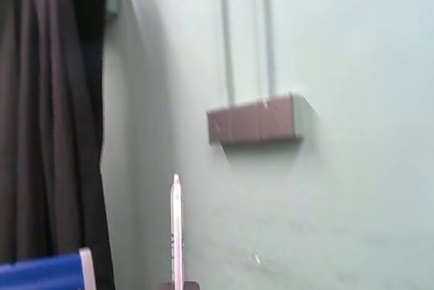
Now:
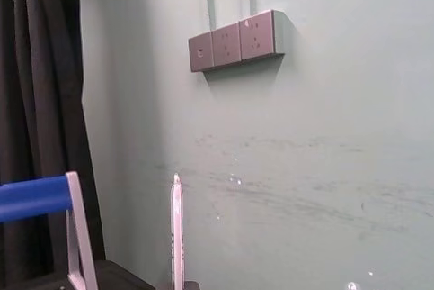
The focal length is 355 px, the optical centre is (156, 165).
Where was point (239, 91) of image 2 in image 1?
[258, 167]
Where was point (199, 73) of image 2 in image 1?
[218, 145]
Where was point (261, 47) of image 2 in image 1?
[280, 129]
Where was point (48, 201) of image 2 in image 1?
[61, 281]
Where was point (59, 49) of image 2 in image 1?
[81, 117]
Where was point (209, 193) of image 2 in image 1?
[227, 266]
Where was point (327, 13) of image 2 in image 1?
[347, 102]
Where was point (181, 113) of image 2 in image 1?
[198, 182]
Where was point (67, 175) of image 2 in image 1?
[81, 253]
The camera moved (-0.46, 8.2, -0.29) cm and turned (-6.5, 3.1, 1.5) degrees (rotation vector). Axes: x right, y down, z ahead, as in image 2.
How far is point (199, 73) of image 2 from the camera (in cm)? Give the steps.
In image 1: (218, 145)
Lens distortion: small
With the camera's turn undone = (218, 145) rotated by (6.5, -3.1, -1.5) degrees = (198, 103)
Parallax in y = 103 − 73 = 30 px
Pixels from centre = 103 − 165 = -62 px
Depth = (focal length × move down − pixels from centre × move ahead) ÷ parallax = (355 × 8.2 − (-62) × (-0.29)) ÷ 30 = (2911 − 17.98) ÷ 30 = 2893.02 ÷ 30 = 96.4 cm
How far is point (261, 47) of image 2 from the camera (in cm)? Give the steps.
In image 1: (280, 129)
Lens distortion: small
With the camera's turn undone = (280, 129) rotated by (6.5, -3.1, -1.5) degrees = (259, 86)
Parallax in y = 86 − 47 = 39 px
Pixels from centre = 86 − 165 = -79 px
Depth = (focal length × move down − pixels from centre × move ahead) ÷ parallax = (355 × 8.2 − (-79) × (-0.29)) ÷ 39 = (2911 − 22.91) ÷ 39 = 2888.09 ÷ 39 = 74.1 cm
